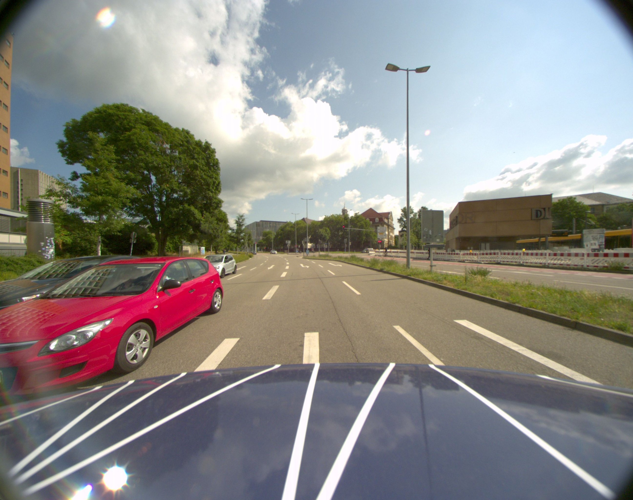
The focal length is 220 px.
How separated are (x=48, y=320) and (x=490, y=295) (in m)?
9.68

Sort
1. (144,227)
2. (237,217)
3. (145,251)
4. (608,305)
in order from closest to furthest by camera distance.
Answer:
1. (608,305)
2. (144,227)
3. (237,217)
4. (145,251)

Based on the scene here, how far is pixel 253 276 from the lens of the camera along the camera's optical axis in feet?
47.2

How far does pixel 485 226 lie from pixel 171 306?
114 feet

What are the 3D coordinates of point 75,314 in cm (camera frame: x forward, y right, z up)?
(287, -313, -80)

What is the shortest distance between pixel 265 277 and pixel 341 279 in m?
4.80

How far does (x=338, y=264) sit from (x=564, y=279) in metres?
15.9

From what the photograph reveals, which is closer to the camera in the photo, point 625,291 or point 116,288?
point 116,288

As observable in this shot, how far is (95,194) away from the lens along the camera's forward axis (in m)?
8.60

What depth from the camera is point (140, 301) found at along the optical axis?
324 cm

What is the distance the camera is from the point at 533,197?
1036 inches

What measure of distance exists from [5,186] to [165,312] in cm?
5909

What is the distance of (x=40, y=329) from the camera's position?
8.18 ft

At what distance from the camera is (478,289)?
791 centimetres

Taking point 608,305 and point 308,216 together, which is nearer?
point 608,305

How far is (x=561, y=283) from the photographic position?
32.0 feet

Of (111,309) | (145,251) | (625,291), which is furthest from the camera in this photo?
(145,251)

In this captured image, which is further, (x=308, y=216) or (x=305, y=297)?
(x=308, y=216)

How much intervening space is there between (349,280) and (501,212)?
27639mm

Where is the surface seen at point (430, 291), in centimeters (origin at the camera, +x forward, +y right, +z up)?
(809, 410, -141)

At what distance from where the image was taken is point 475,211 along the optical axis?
28871 mm

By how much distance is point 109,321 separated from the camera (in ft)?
9.12

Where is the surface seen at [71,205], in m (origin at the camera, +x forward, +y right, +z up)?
(8.01, -8.86, 1.69)
